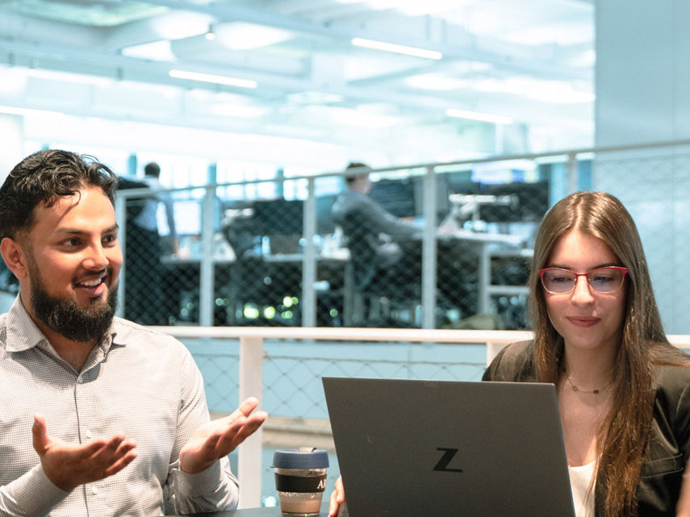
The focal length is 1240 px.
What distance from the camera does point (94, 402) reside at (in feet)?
7.24

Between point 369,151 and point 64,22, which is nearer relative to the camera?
point 64,22

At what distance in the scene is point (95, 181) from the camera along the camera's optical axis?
232cm

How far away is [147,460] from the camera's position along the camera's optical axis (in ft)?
7.13

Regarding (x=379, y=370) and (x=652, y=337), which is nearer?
(x=652, y=337)

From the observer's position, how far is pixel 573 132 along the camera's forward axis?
639 inches

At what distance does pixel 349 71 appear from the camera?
1368 cm

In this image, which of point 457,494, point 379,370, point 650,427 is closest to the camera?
point 457,494

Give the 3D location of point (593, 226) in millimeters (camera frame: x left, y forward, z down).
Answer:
(-436, 2176, -57)

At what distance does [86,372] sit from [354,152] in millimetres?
14528

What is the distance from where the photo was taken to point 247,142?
16511 mm

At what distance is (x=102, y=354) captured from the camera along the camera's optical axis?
225 cm

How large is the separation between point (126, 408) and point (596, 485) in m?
0.83

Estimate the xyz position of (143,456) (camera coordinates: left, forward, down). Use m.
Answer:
(0.36, 2.17, 0.35)

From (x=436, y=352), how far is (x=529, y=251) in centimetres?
76

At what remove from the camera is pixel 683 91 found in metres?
7.10

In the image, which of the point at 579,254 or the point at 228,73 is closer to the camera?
the point at 579,254

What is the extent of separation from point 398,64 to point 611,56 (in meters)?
5.78

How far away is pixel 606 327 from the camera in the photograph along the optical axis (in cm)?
216

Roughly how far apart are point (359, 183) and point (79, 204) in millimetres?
4661

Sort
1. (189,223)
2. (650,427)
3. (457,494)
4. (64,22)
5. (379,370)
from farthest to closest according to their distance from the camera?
(64,22) → (189,223) → (379,370) → (650,427) → (457,494)

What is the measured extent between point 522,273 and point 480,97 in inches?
330

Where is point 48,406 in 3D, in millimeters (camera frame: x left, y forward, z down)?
(517, 2146, 257)
